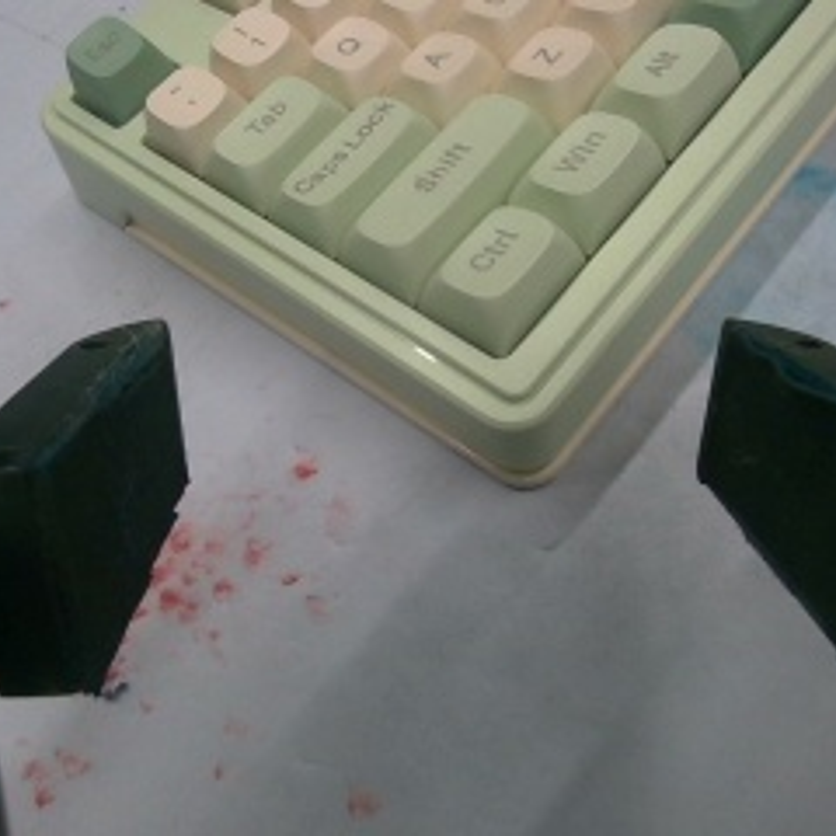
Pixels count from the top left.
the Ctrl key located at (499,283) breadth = 2 cm
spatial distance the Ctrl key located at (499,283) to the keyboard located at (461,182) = 2 cm
